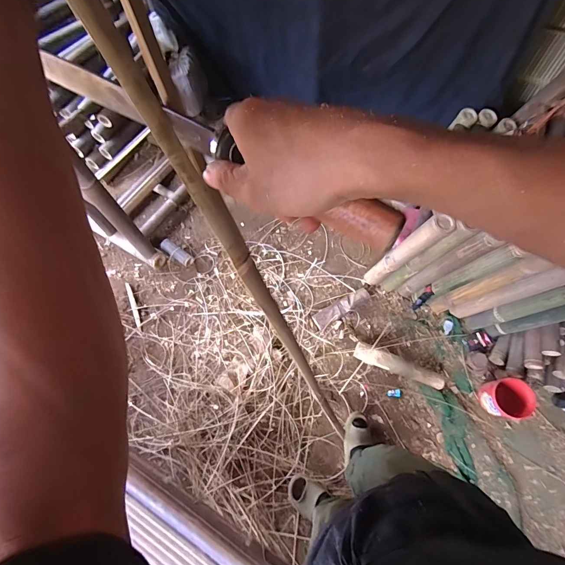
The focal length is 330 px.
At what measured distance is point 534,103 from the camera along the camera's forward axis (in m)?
1.240

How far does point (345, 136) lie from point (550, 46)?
1.806m

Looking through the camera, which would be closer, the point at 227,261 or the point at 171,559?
the point at 171,559

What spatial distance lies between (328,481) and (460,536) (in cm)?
96.9

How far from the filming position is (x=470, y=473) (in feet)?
3.943

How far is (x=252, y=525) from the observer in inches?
46.40

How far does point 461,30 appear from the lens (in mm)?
1261

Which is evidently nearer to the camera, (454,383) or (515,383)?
(515,383)

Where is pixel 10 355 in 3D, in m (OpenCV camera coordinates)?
(-0.104, 0.028, 0.133)

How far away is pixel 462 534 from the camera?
36.9 cm

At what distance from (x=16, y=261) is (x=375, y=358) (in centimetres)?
134.4

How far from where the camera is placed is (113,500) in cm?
18.3

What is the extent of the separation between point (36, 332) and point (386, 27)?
1.831m

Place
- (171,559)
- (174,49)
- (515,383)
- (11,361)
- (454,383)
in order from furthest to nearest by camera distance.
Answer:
(174,49), (454,383), (515,383), (171,559), (11,361)

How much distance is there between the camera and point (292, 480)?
120.7 cm

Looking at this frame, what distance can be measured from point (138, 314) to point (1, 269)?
1.529 meters

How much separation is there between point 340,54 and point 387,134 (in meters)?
1.816

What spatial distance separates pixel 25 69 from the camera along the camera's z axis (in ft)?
0.425

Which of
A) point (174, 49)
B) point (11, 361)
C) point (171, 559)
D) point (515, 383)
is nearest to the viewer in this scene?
point (11, 361)

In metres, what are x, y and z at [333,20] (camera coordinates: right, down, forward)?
(0.238, -1.218, 1.517)

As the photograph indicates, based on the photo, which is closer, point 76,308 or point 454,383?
point 76,308

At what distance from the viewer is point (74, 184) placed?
16.3 centimetres

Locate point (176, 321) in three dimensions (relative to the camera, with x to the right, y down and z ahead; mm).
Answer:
(-475, 174, 1536)
